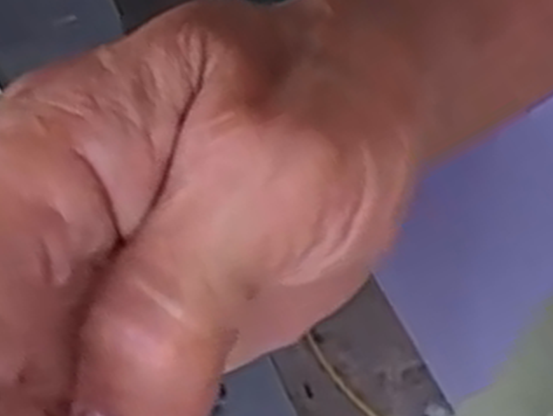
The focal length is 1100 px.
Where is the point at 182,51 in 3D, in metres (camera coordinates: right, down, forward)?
(-0.015, -0.025, 0.175)

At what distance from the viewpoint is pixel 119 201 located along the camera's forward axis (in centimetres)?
17.2

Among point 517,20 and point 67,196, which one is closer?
point 67,196

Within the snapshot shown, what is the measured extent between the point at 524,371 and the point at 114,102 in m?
0.18

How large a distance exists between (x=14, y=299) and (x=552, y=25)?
0.17 meters

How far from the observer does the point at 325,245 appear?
6.95 inches

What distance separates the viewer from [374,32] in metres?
0.20

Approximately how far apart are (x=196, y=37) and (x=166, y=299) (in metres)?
0.04

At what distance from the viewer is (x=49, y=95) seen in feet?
0.56

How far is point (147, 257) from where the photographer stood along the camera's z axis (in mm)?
171

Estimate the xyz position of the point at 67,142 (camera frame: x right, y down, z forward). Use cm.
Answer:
(-3.2, -1.0, 16.6)

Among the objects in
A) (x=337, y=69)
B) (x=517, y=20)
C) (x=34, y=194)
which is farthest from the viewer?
(x=517, y=20)

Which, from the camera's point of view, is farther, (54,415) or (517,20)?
(517,20)

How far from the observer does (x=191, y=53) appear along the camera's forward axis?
176 mm

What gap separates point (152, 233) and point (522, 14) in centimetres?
12.6

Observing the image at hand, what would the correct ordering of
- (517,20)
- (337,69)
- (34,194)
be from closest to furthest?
(34,194) < (337,69) < (517,20)

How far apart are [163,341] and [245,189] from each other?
0.086 feet

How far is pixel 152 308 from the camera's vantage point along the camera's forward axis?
16.6cm

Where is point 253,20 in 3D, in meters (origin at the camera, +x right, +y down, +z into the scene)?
(-0.004, -0.032, 0.188)

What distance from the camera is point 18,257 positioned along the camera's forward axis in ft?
0.52

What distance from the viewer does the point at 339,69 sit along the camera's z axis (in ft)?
0.62

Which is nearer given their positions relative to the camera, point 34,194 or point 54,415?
point 34,194
